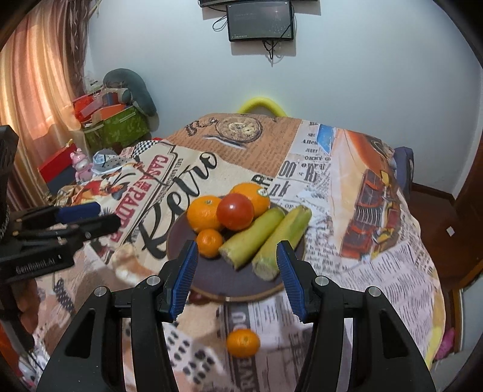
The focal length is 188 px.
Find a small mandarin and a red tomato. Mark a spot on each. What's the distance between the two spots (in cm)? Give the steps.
Small mandarin: at (209, 242), depth ~ 22.8 cm
Red tomato: at (235, 211), depth ~ 22.2 cm
Difference across the image ~ 5.1 cm
Depth difference = 22.8 - 22.2 = 0.6 cm
Straight-line distance = sqrt(difference across the image**2 + depth difference**2) = sqrt(5.1**2 + 0.6**2) = 5.1 cm
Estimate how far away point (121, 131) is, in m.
1.162
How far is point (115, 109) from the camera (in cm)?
108.3
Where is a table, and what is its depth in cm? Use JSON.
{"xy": [377, 241], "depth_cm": 22.6}
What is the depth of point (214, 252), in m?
0.228
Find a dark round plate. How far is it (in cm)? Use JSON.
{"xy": [229, 280], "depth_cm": 21.1}
